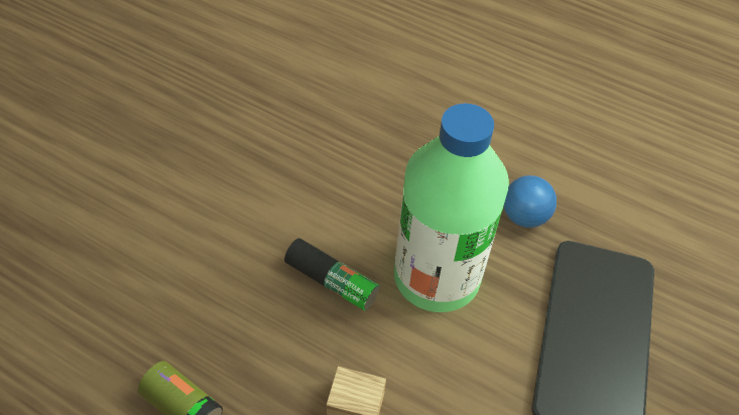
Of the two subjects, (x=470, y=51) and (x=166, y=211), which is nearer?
(x=166, y=211)

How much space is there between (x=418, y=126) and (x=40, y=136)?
31.6cm

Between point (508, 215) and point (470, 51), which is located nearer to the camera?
point (508, 215)

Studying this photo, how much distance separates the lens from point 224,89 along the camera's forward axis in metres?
0.68

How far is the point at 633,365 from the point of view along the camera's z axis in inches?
20.73

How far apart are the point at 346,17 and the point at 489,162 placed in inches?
13.30

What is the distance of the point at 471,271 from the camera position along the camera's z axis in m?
0.52

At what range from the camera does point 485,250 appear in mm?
508

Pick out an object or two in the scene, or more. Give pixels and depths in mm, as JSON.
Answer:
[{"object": "phone", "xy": [596, 344], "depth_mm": 534}, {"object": "block", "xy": [356, 399], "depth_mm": 488}, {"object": "battery", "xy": [179, 400], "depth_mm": 481}, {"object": "ball", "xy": [529, 201], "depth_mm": 572}]

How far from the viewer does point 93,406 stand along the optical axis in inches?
19.81

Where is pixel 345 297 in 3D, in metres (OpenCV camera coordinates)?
(-0.017, 0.064, 0.547)

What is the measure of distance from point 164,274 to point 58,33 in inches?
11.59

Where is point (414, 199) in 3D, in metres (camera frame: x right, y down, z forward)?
(0.028, -0.005, 0.472)

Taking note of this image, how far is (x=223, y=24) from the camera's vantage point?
0.73m

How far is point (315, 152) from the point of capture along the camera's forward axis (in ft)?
2.10

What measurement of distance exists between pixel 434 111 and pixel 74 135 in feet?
1.00

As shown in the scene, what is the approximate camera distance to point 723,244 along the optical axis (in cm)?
59.9

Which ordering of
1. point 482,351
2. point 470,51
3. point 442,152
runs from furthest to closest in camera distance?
point 470,51 → point 482,351 → point 442,152
